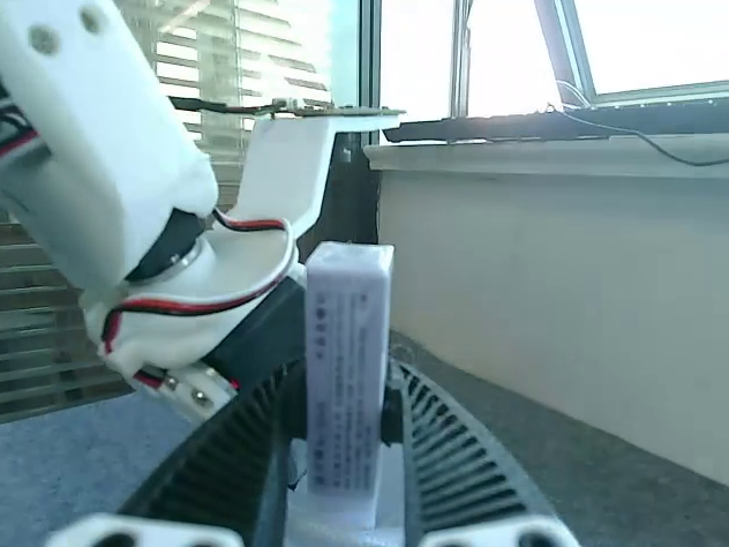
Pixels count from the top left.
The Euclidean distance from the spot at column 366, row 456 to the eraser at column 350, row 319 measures 36 millimeters.
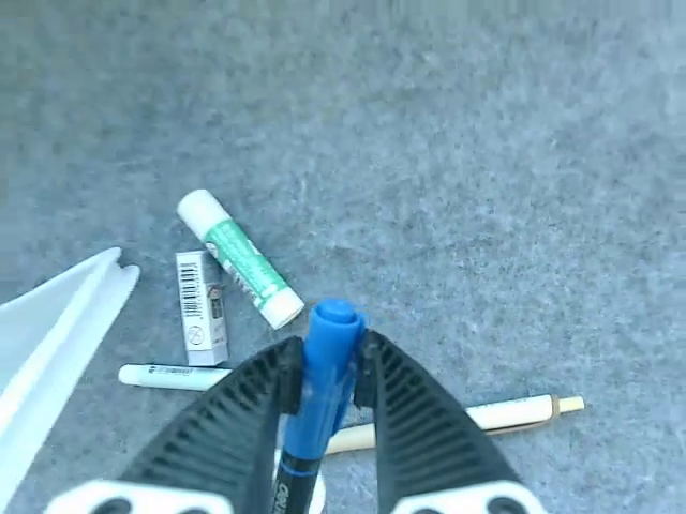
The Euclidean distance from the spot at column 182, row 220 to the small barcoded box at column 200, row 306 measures 53 millimeters.
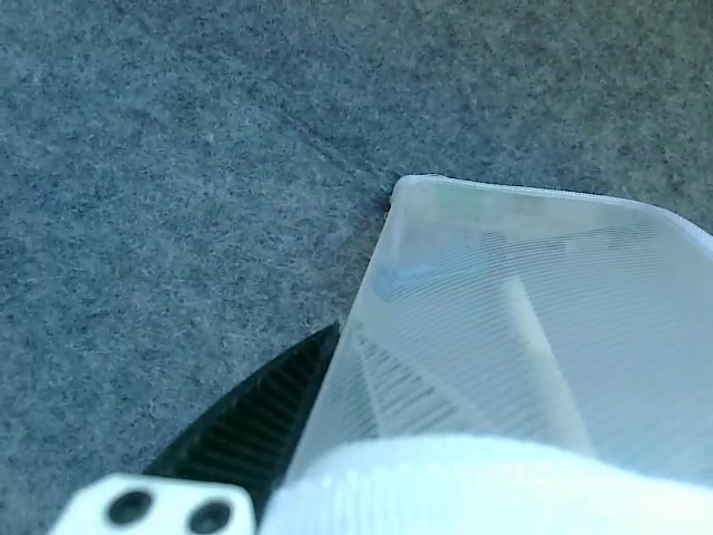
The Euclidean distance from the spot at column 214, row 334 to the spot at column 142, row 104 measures 104 millimeters.
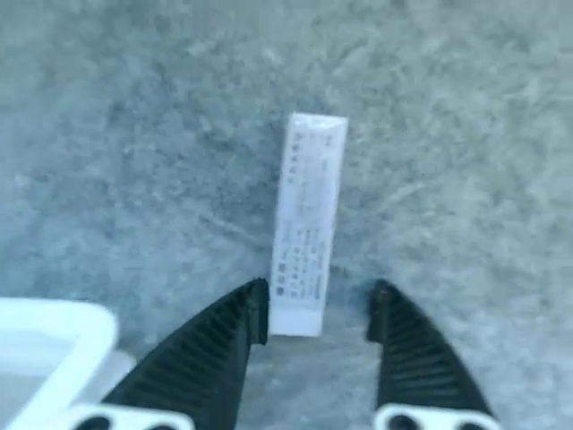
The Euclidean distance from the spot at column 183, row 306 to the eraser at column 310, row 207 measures 52 millimeters.
